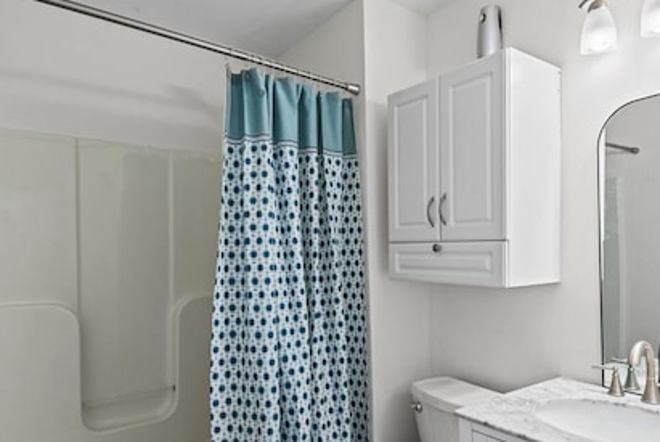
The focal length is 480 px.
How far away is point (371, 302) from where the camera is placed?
2081 millimetres

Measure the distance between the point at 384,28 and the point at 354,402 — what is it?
5.44ft

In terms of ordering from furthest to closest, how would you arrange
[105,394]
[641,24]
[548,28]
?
1. [105,394]
2. [548,28]
3. [641,24]

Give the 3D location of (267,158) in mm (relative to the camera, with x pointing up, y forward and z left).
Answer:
(225, 1851, 219)

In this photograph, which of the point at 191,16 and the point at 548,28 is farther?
the point at 191,16

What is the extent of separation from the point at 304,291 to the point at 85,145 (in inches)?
50.0

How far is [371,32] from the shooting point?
2167mm

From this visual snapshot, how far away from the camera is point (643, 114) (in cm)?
147

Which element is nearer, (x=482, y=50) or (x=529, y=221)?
(x=529, y=221)

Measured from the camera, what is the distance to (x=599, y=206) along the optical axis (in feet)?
5.17

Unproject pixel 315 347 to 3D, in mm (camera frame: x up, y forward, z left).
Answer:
(-506, 1911, 50)

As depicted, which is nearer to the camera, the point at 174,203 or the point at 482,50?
the point at 482,50

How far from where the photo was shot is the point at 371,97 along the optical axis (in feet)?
7.03

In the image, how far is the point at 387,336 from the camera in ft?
6.90

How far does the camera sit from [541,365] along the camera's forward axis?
173 centimetres

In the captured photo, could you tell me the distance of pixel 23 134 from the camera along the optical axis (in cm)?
226

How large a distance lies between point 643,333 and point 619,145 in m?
0.63

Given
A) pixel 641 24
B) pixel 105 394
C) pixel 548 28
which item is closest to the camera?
pixel 641 24

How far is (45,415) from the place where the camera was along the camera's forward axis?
2.15 metres

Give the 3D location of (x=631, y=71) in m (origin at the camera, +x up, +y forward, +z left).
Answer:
(0.49, 1.51, -0.99)

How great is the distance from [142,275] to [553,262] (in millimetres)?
1884

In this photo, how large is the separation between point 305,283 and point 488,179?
83 centimetres

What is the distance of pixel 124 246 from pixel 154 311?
339mm
